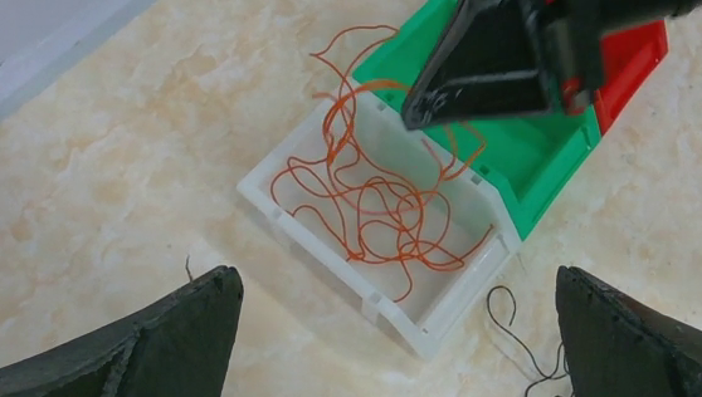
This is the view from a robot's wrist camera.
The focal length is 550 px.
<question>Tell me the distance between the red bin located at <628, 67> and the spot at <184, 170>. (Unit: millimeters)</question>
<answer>about 392 millimeters</answer>
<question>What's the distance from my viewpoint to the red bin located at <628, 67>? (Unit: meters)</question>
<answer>about 0.454 meters</answer>
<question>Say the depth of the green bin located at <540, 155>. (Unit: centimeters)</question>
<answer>about 47.3 centimeters</answer>
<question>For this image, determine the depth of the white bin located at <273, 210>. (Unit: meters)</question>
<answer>about 0.379 meters</answer>
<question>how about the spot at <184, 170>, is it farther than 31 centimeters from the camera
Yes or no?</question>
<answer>yes</answer>
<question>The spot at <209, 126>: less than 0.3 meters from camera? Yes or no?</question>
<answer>no</answer>
